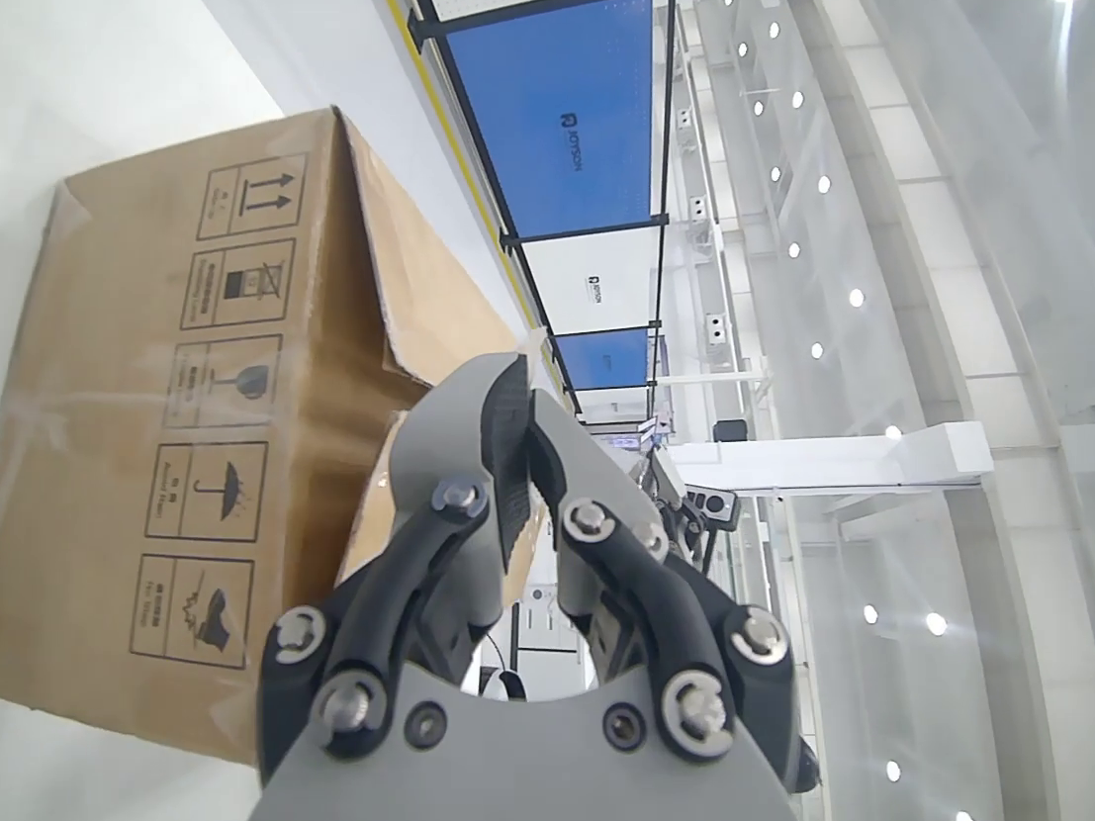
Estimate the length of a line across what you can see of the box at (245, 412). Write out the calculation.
Actual size ≈ 23.6 cm
Endpoints: (155, 741), (329, 110)
Size in the image = √((329 − 155)² + (741 − 110)²) = 655 px
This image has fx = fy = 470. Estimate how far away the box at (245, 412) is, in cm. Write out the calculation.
Depth = focal length × actual size / size in the image = 470 × 23.6 / 655 = 16.9 cm
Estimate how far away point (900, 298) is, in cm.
475.4
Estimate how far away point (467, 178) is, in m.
2.72
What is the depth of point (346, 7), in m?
1.56
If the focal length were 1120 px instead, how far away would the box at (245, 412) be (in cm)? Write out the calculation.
Depth = focal length × actual size / size in the image = 1120 × 23.6 / 655 = 40.4 cm
